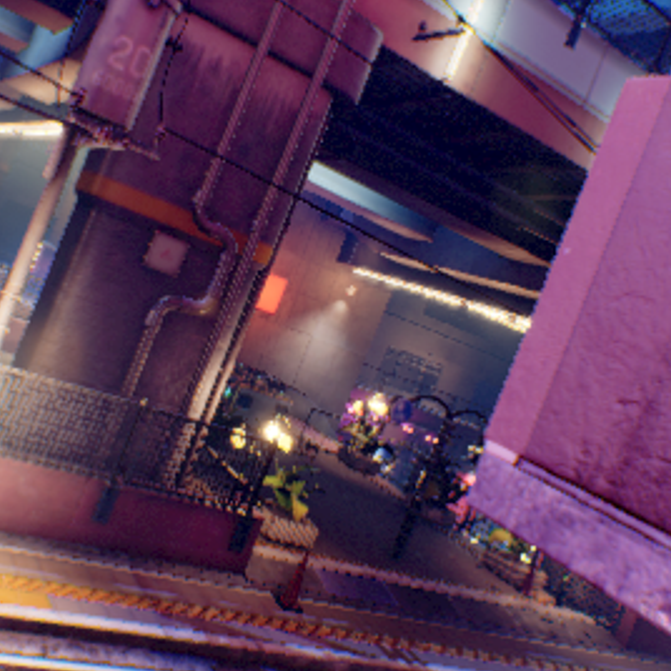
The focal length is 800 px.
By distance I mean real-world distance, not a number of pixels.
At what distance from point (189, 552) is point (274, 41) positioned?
26.7 feet

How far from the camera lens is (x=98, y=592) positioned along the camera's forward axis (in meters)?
10.4

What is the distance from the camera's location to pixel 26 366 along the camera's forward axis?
12243 millimetres

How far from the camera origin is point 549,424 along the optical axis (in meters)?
2.07

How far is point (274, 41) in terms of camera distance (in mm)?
12549

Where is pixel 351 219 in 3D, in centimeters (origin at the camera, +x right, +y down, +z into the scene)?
(52, -471, 3150)

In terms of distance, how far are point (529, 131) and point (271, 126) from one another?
6.32 m

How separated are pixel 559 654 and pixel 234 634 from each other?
7801 millimetres

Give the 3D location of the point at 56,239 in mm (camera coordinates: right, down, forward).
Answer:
(-13995, -4906, 38649)

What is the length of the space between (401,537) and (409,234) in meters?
13.3

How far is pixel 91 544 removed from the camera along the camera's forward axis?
11544 mm

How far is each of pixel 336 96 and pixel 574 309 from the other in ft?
39.7

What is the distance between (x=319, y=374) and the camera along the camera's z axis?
35.2 metres

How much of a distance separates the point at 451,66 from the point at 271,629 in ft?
34.5

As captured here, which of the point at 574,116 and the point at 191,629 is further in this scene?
the point at 574,116

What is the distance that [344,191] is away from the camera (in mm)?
24967

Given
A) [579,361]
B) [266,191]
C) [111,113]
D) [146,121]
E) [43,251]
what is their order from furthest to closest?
[43,251], [266,191], [146,121], [111,113], [579,361]

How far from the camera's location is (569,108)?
56.0 feet

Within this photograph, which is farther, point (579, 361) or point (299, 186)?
point (299, 186)

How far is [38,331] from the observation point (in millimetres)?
12289

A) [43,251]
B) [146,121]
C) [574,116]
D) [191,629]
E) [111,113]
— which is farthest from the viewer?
[43,251]

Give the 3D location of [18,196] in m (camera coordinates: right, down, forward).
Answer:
(-20.74, -9.17, 50.19)
